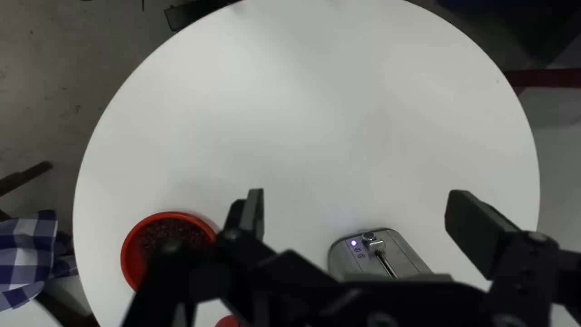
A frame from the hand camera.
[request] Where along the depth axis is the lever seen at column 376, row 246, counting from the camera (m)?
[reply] The depth is 0.57 m.
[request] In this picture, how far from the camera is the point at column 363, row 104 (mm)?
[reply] Approximately 581 mm.
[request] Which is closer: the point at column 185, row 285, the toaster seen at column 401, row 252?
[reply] The point at column 185, row 285, it seems.
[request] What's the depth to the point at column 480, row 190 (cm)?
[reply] About 64 cm.
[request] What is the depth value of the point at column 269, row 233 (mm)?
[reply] Its depth is about 626 mm.
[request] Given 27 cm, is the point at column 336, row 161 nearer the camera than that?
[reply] No.
